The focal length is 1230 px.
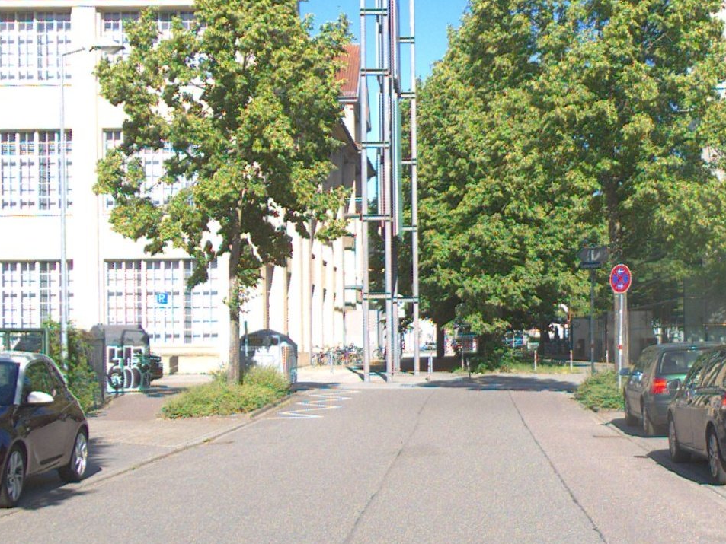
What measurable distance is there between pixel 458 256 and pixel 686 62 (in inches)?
977

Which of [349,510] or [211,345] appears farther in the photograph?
[211,345]

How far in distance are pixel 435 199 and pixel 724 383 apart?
3833 centimetres

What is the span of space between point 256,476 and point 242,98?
14605 mm

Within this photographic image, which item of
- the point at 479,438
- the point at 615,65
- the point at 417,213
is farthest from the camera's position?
the point at 417,213

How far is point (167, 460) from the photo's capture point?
57.6 feet

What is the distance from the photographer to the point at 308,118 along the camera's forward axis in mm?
29132

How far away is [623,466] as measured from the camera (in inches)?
590

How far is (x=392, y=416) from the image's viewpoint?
25.7m

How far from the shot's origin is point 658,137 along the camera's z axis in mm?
27209

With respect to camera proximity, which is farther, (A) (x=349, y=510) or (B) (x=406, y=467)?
(B) (x=406, y=467)

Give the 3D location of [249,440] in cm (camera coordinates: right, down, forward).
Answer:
(-191, 272, 2104)

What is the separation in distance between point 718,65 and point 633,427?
356 inches

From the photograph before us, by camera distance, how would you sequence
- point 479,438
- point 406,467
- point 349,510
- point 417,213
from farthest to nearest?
point 417,213 > point 479,438 > point 406,467 > point 349,510

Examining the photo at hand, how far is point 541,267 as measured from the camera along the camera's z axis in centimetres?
4908

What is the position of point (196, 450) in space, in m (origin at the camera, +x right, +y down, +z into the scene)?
(-2.57, 2.65, 19.39)

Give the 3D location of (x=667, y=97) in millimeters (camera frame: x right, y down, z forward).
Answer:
(6929, -3822, 27665)

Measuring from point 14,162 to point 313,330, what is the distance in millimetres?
27185

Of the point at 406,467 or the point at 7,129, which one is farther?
the point at 7,129

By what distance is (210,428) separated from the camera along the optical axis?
23355 millimetres

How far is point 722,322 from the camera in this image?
50.9 metres

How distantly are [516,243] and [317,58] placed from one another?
883 inches

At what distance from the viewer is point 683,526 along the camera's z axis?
32.8 feet
